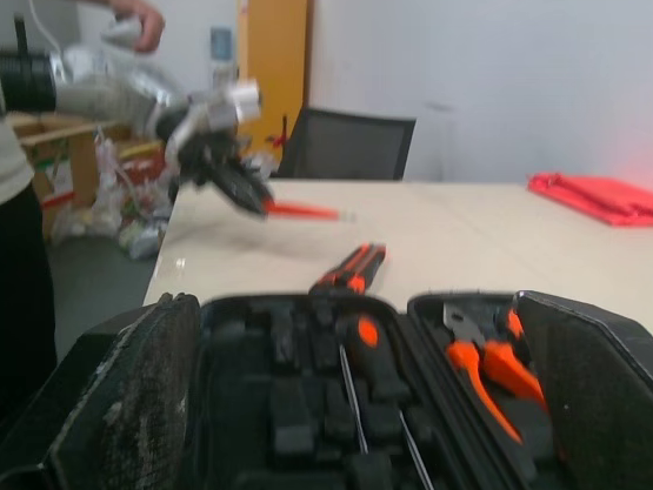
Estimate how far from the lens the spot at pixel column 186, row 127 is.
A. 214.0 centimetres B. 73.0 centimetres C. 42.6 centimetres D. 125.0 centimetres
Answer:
C. 42.6 centimetres
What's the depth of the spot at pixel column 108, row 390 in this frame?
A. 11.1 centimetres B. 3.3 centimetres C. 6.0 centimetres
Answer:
C. 6.0 centimetres
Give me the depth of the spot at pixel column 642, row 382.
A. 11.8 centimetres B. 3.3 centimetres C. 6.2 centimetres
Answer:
C. 6.2 centimetres
